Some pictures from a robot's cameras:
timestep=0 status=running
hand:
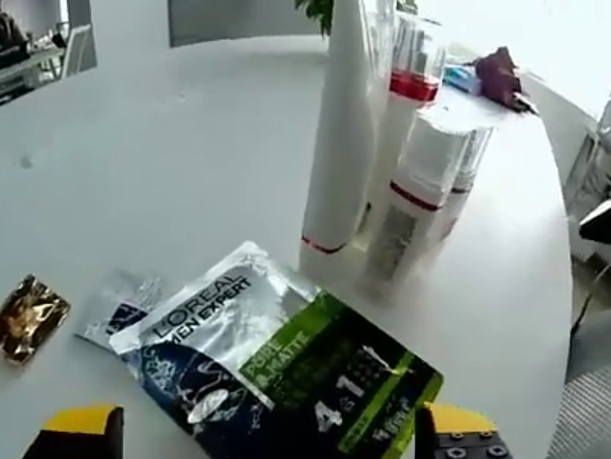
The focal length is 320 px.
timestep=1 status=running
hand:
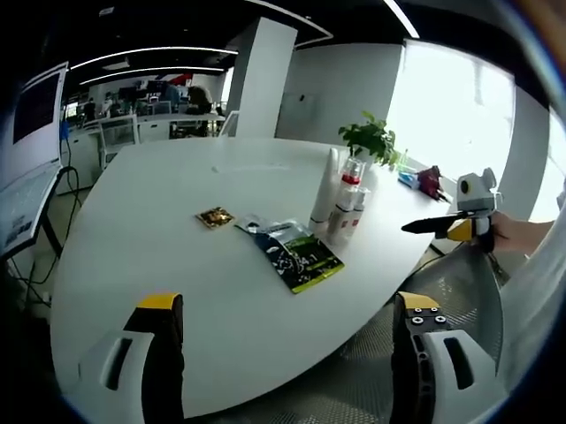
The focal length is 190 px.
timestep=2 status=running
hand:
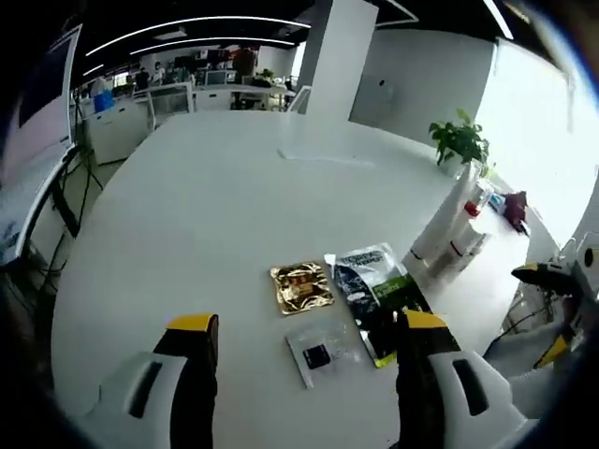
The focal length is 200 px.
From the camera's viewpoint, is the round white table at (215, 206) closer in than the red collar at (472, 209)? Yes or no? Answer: no
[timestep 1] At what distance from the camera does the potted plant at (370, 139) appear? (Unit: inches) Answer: 37.1 inches
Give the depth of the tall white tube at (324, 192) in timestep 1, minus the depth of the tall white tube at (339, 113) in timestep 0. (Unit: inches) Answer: 8.2 inches
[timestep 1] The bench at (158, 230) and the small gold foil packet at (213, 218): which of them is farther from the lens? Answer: the small gold foil packet
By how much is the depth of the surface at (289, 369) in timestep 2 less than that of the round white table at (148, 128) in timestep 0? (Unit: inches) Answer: 8.9 inches
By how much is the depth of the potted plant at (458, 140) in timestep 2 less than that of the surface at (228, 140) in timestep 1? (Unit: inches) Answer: 14.6 inches
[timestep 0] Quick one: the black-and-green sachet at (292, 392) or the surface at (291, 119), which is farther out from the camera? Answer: the surface at (291, 119)
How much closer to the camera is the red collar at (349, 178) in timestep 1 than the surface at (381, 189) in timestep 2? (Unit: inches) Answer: 3.7 inches
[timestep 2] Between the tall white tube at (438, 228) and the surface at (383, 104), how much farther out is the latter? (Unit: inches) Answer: 93.3 inches
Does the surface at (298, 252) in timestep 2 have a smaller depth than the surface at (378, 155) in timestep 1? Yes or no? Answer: yes
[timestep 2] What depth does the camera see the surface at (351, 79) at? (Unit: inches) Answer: 88.7 inches
